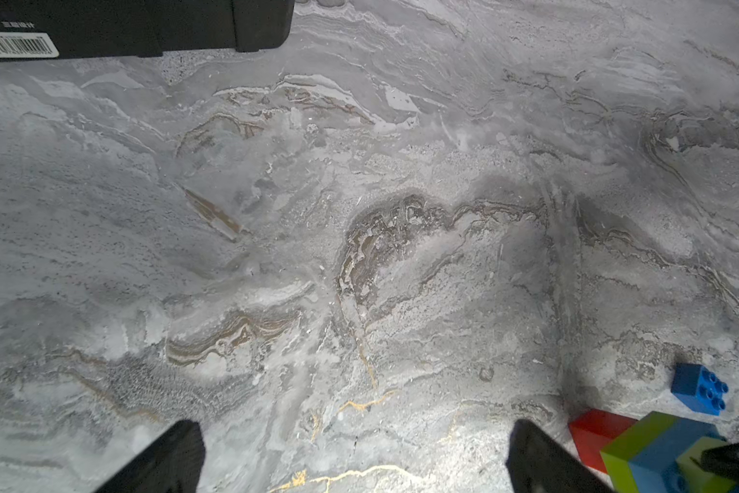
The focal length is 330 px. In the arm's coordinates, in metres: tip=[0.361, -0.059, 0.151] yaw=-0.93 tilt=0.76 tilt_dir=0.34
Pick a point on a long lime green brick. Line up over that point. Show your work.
Long lime green brick: at (655, 422)
Where the gripper would land: (302, 383)
Offset right in the picture: about 0.257 m
Offset up in the picture: about -0.028 m
Picture right, in the arm's axes = (cos(yaw), sin(yaw)) = (cos(-0.93), sin(-0.93)) = (0.598, -0.802)
Picture up, in the arm's axes = (-sin(yaw), cos(yaw)) = (0.802, 0.598)
Move = offset right * picture right + offset up * picture up = 0.257 * (0.598, -0.802) + (-0.028) * (0.802, 0.598) = (0.131, -0.223) m
New position = tip + move = (0.361, -0.059) + (0.131, -0.223) = (0.492, -0.282) m
Distance to move = sqrt(0.131^2 + (-0.223)^2) = 0.259 m
Lined up before the move (within 0.02 m)? 0.259 >= 0.02, so no
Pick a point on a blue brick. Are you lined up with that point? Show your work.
Blue brick: at (697, 387)
Where the gripper would land: (302, 383)
Offset right in the picture: about 0.363 m
Offset up in the picture: about -0.013 m
Picture right, in the arm's axes = (cos(yaw), sin(yaw)) = (cos(-0.93), sin(-0.93)) = (0.598, -0.802)
Picture up, in the arm's axes = (-sin(yaw), cos(yaw)) = (0.802, 0.598)
Move = offset right * picture right + offset up * picture up = 0.363 * (0.598, -0.802) + (-0.013) * (0.802, 0.598) = (0.207, -0.299) m
New position = tip + move = (0.361, -0.059) + (0.207, -0.299) = (0.568, -0.358) m
Distance to move = sqrt(0.207^2 + (-0.299)^2) = 0.364 m
Lined up (within 0.02 m)? 0.364 >= 0.02, so no
